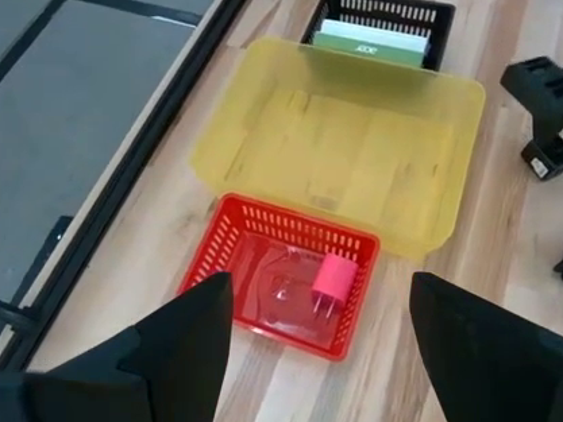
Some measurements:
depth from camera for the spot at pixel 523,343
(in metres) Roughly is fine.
0.07 metres
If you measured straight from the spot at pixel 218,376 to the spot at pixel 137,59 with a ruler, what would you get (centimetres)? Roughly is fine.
181 centimetres
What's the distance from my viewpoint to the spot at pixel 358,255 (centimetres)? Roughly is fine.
41 centimetres
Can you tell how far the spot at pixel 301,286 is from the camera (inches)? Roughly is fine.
17 inches
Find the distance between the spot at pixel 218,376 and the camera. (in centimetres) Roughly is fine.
9 centimetres
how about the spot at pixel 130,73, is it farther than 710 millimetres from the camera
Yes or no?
yes
